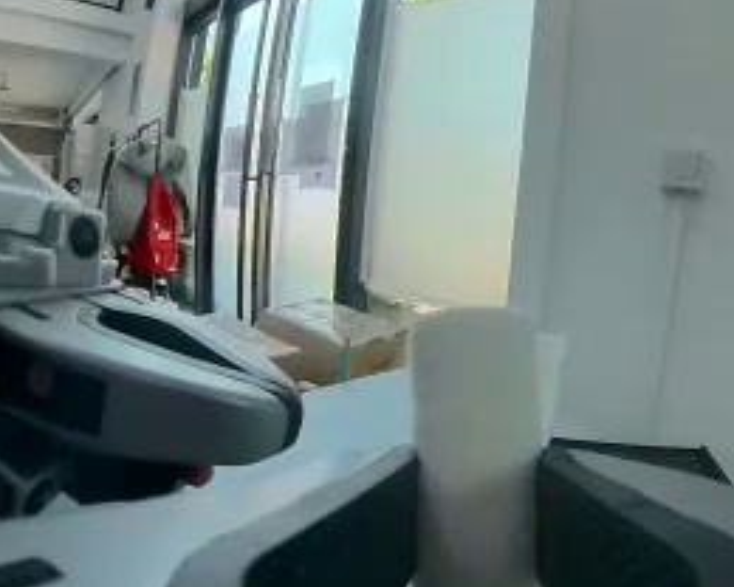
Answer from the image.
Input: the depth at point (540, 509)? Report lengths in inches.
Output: The camera is 3.7 inches from point (540, 509).
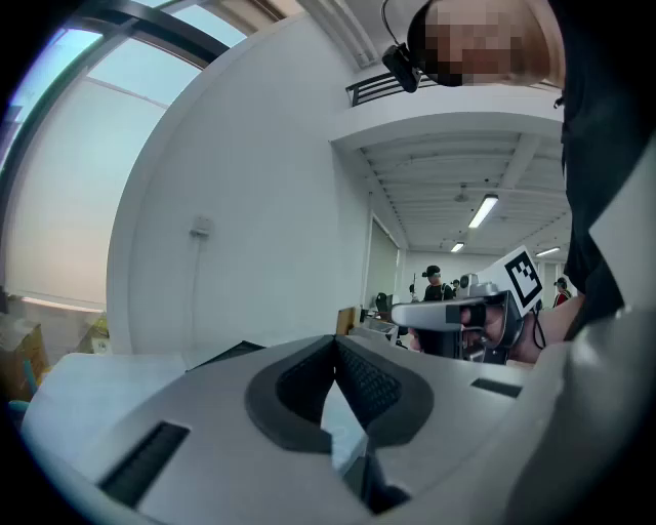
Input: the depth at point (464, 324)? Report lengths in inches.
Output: The camera is 5.0 inches from point (464, 324).
